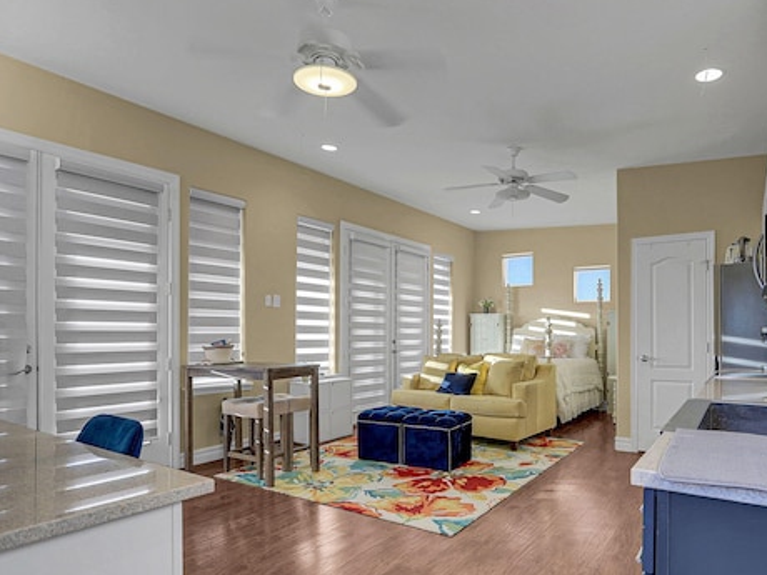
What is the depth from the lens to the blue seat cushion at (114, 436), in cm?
175.1
